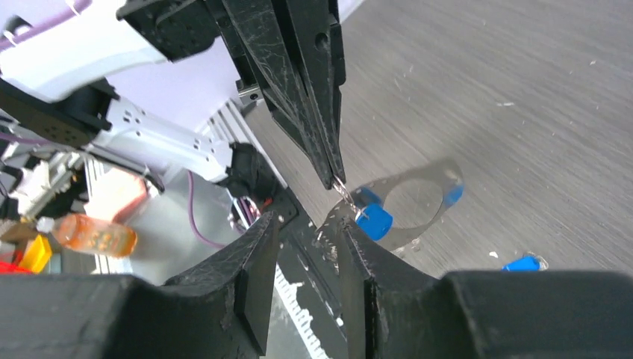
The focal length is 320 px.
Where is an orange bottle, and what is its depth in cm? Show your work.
Position in the image: (91, 235)
Opposite edges: (81, 252), (90, 218)
Apparent size = √((90 - 81)² + (252 - 218)²) = 35 px
True size ≈ 8.1 cm
Distance = focal length × true size / apparent size = 320 × 8.1 / 35 = 74.1 cm
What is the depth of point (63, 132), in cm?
38.9
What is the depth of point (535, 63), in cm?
51.4
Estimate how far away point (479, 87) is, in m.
0.545
